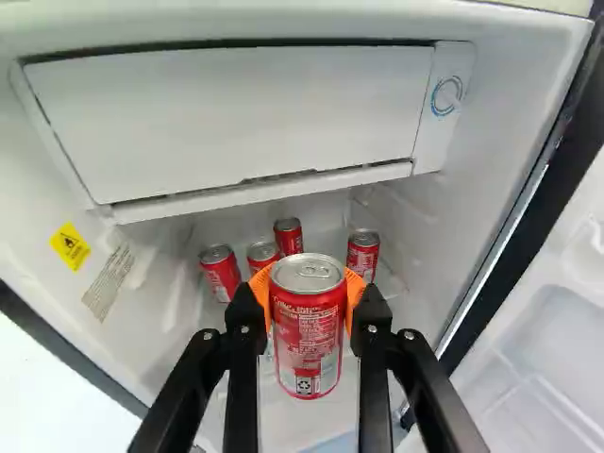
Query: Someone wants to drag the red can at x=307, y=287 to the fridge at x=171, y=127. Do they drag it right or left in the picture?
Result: left
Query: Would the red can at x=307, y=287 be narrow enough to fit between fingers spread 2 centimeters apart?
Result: no
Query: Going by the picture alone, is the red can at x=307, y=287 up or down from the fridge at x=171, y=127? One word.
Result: down
